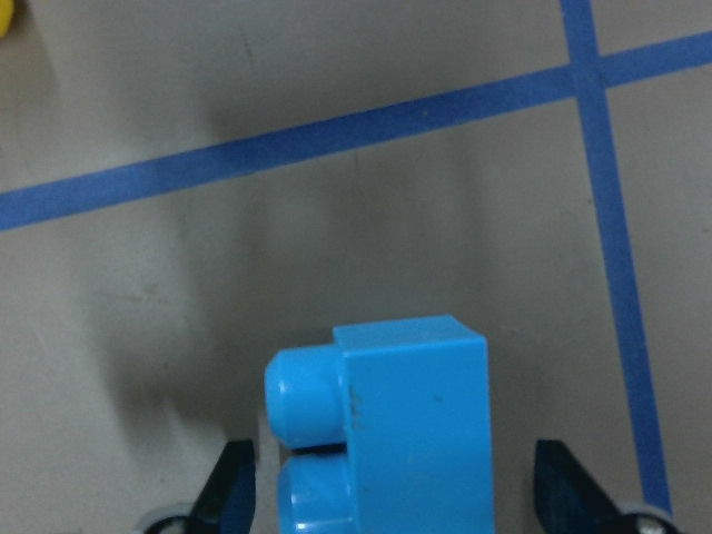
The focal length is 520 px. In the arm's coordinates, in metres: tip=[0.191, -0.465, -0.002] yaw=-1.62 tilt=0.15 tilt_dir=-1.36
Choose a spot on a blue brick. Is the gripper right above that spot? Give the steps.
Blue brick: at (391, 433)
Where the gripper would land: (398, 454)
Error right in the image ≈ -0.007 m
Error up in the image ≈ 0.019 m
Image right, in the arm's axes = (cos(yaw), sin(yaw)) = (cos(-1.62), sin(-1.62)) = (-0.049, -0.999)
Image up, in the arm's axes = (-sin(yaw), cos(yaw)) = (0.999, -0.049)
Move = error right × image right + error up × image up = -0.007 × (-0.049, -0.999) + 0.019 × (0.999, -0.049) = (0.019, 0.006) m
Goal = tip + move = (0.191, -0.465) + (0.019, 0.006) = (0.210, -0.459) m
Length of the move = √(0.019² + 0.006²) = 0.01992 m
Lined up (within 0.02 m)? 0.01992 < 0.02, so yes
